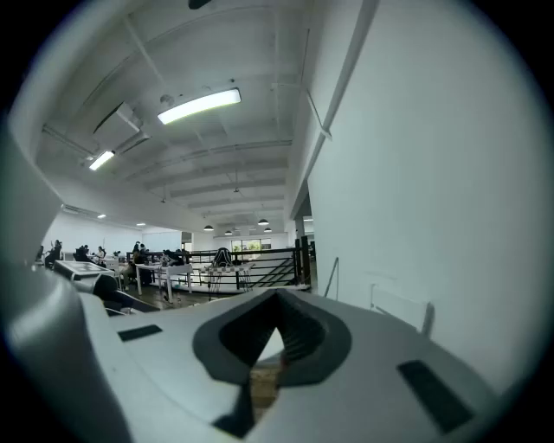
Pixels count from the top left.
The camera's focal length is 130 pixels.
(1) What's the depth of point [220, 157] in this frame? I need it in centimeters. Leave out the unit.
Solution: 328.5
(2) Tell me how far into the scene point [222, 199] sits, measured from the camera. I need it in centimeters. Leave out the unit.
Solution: 509.1
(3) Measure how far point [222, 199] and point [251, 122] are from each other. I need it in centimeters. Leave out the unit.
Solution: 354.5
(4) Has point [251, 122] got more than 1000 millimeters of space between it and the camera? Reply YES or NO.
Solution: YES
